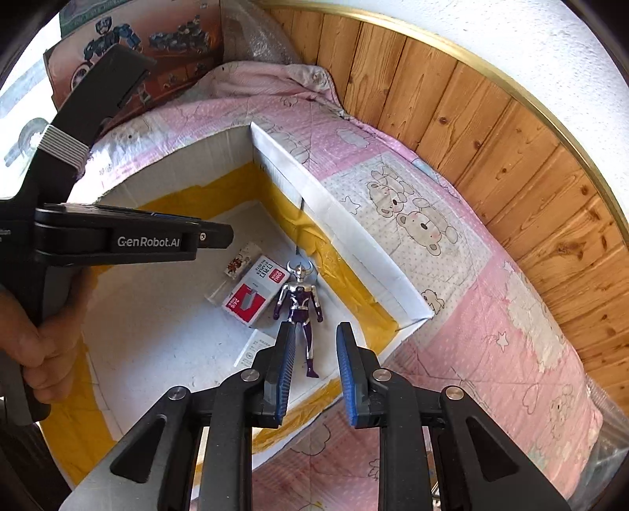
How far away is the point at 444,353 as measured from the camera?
241 mm

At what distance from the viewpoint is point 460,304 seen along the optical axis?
271mm

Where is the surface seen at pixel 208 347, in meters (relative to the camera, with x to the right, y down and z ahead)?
(-0.106, 0.082, 0.218)

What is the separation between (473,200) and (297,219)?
32.2 cm

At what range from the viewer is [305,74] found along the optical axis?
0.377m

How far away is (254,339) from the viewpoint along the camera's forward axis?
0.687 ft

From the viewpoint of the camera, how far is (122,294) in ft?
0.738

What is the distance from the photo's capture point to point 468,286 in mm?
283

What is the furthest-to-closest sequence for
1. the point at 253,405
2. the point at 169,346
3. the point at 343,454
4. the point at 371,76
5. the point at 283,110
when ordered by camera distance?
1. the point at 283,110
2. the point at 371,76
3. the point at 169,346
4. the point at 343,454
5. the point at 253,405

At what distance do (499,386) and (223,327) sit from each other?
356 millimetres

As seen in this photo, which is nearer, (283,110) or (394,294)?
(394,294)

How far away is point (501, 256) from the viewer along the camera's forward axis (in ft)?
1.024

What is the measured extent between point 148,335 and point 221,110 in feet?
1.380

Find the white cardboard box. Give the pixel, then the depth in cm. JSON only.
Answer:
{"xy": [346, 231], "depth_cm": 16.1}

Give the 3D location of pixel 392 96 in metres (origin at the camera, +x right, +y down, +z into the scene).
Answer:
(0.137, -0.296, 0.329)

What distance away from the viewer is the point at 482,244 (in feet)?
1.045

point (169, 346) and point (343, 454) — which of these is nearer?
point (343, 454)

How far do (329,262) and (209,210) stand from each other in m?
0.151
